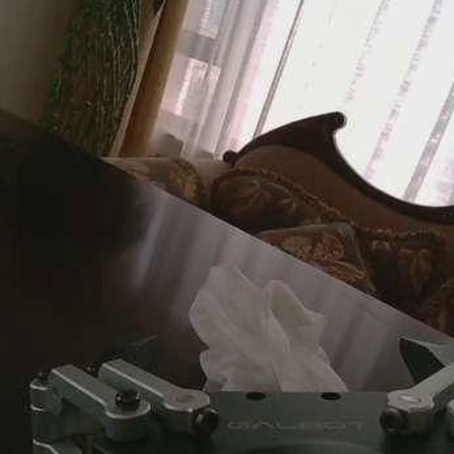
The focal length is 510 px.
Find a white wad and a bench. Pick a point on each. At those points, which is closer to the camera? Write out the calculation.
White wad: at (259, 331), depth ≈ 23.1 cm
Bench: at (41, 241), depth ≈ 32.3 cm
Depths: 23.1 < 32.3
Closer: white wad
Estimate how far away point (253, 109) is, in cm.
244.8
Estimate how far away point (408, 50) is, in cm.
210.8
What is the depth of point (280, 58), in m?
2.350
